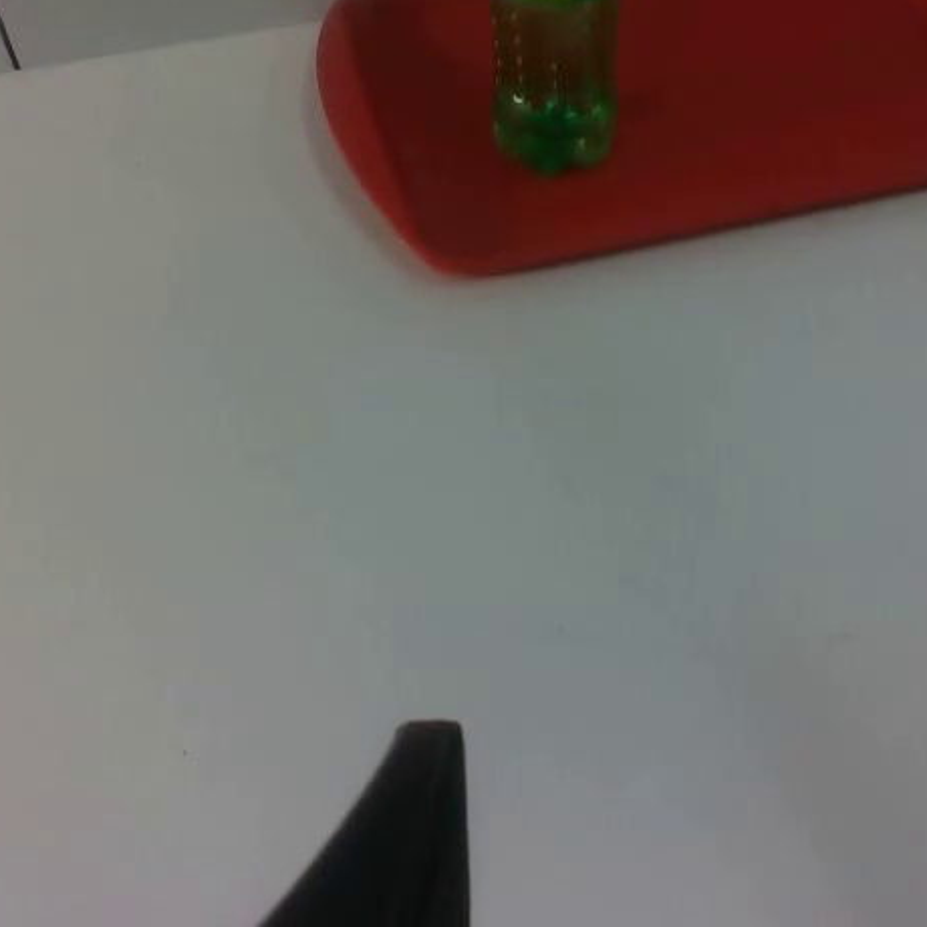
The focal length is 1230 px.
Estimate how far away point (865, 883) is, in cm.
39.8
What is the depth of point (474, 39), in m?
0.688
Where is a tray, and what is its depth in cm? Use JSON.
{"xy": [792, 85], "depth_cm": 66.8}
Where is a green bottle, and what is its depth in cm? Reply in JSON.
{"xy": [555, 5], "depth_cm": 55.2}
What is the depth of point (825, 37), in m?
0.696
